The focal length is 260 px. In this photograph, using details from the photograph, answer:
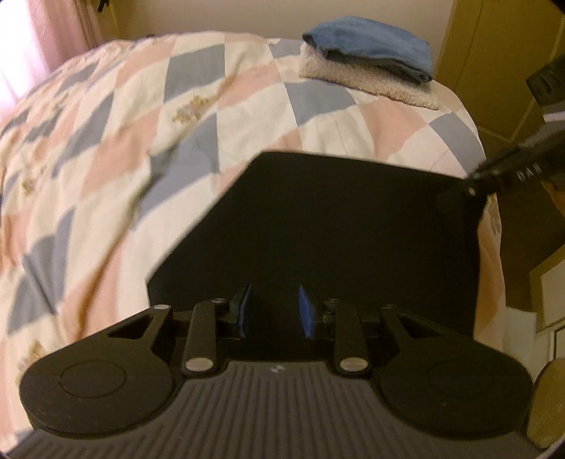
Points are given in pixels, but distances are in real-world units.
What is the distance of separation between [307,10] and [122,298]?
5.099 ft

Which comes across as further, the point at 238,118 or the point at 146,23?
the point at 146,23

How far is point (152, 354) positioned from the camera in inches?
2.37

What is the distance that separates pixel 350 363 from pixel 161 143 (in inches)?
15.83

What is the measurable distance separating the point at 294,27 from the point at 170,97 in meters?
1.23

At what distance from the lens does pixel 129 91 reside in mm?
413

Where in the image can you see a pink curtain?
(42, 38)

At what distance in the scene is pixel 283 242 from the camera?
194mm

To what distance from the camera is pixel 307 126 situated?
36.9 cm

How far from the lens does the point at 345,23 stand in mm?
432

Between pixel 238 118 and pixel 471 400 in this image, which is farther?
pixel 238 118

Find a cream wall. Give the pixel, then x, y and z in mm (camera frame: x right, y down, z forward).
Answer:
(211, 15), at (-414, -1320, 1232)

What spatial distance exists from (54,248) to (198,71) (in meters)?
0.42

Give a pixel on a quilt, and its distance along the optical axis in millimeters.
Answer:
(148, 117), 401 millimeters

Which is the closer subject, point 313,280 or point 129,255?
point 313,280

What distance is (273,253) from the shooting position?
7.45 inches

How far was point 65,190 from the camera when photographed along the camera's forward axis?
31.7 centimetres

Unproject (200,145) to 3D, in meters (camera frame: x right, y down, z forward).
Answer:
(-0.112, -0.118, 0.363)

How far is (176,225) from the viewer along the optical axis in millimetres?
276

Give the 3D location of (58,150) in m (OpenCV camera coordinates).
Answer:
(-0.440, -0.151, 0.378)
